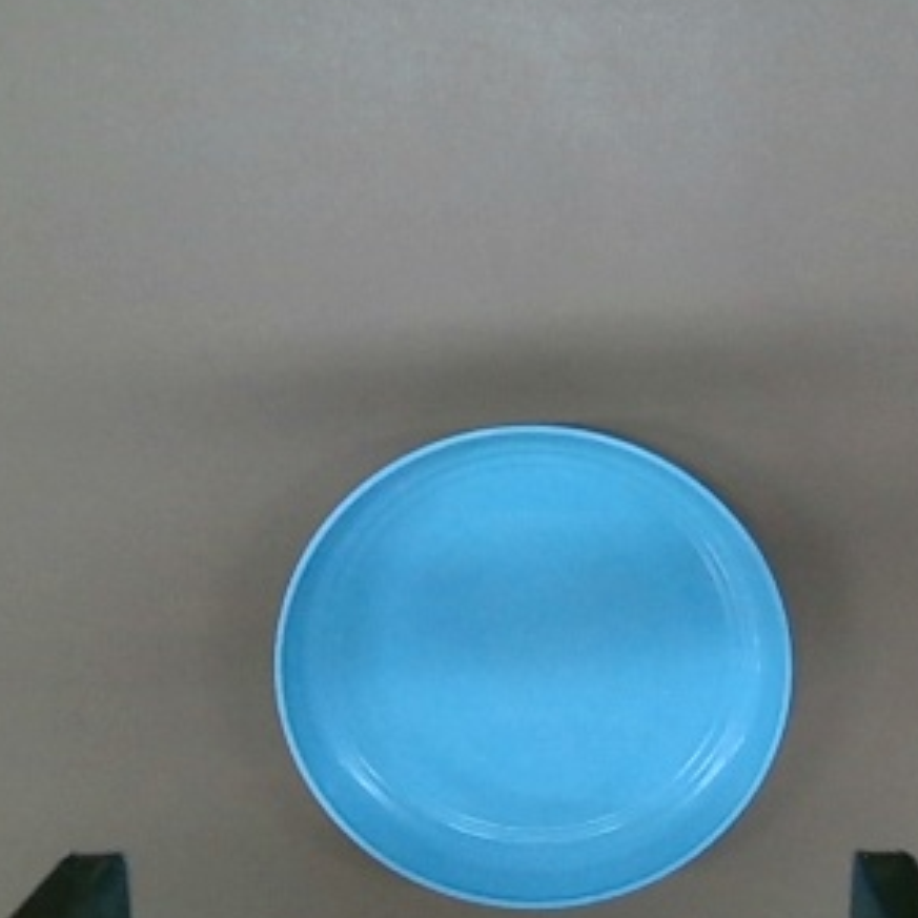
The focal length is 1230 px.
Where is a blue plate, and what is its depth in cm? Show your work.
Pixel: (537, 648)
Edge pixels: (279, 667), (790, 667)
Size in the image = 790 - 279 = 511 px
True size ≈ 19.6 cm
Depth = focal length · true size / size in the image = 1230 · 19.6 / 511 = 47.2 cm
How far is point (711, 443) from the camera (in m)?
0.474
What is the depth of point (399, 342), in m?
0.466
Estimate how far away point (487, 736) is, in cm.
49.1
